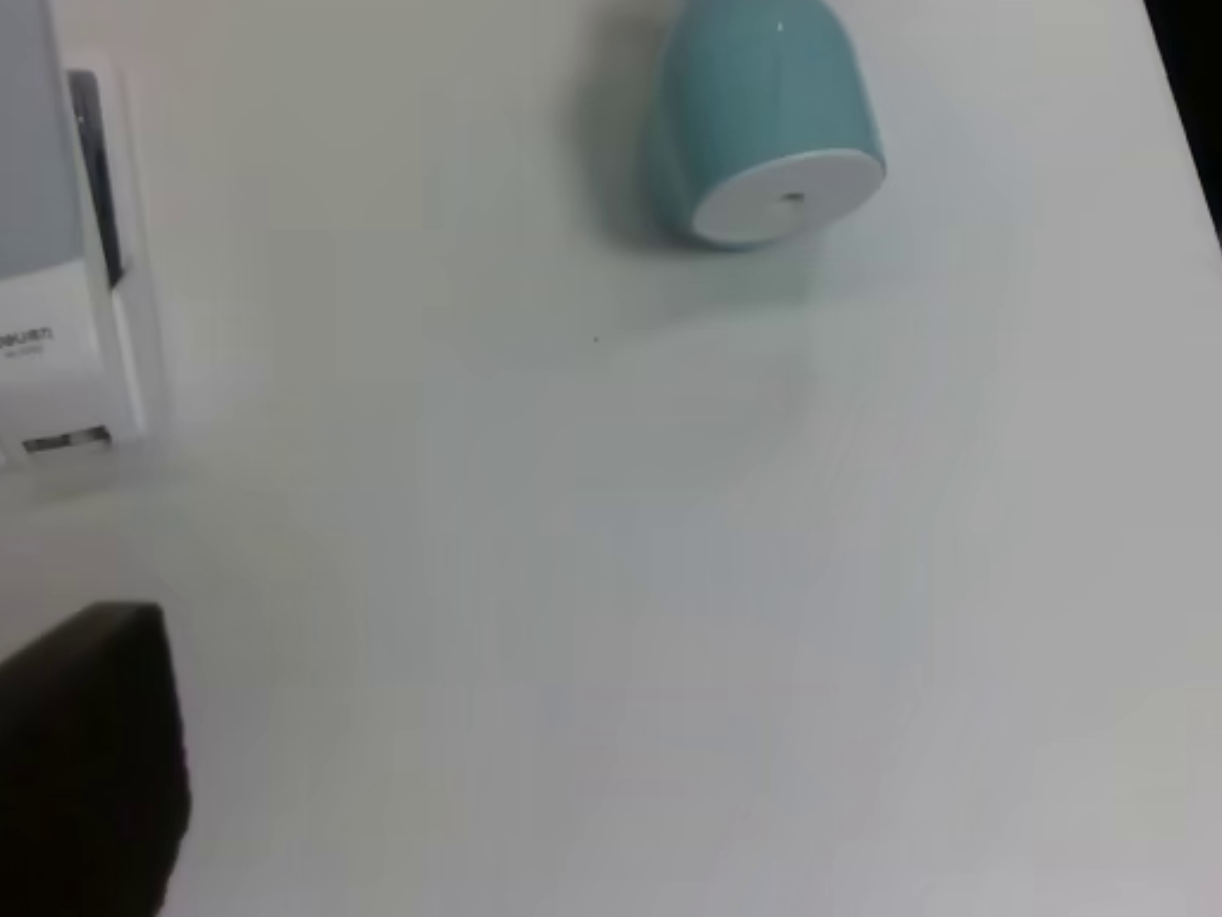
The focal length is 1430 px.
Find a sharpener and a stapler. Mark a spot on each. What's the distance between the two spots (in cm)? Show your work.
Sharpener: pixel (767, 118), depth ~ 40.0 cm
Stapler: pixel (39, 249), depth ~ 39.0 cm
Gap across the image ~ 19.9 cm
Depth gap = 40.0 - 39.0 = 1.0 cm
Straight-line distance = sqrt(gap across the image**2 + depth gap**2) = sqrt(19.9**2 + 1.0**2) = 19.9 cm
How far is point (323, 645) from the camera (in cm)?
42.4
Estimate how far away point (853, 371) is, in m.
0.473
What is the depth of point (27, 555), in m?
0.425
